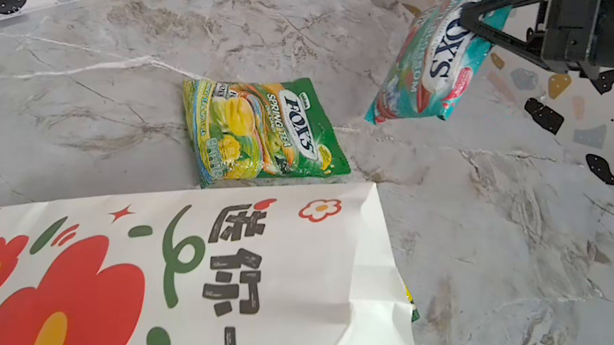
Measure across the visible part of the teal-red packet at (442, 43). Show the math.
True size ~ 7.2 cm
Edge pixels: (412, 27), (481, 65)
Apparent size = sqrt((481 - 412)**2 + (65 - 27)**2) = 79 px
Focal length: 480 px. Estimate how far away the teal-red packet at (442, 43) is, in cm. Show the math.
Depth = focal length * true size / apparent size = 480 * 7.2 / 79 = 43.7 cm
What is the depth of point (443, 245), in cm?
49.6
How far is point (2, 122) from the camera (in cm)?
47.4
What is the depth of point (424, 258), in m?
0.48
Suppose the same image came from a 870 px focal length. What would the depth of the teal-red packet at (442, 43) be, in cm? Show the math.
Depth = focal length * true size / apparent size = 870 * 7.2 / 79 = 79.3 cm
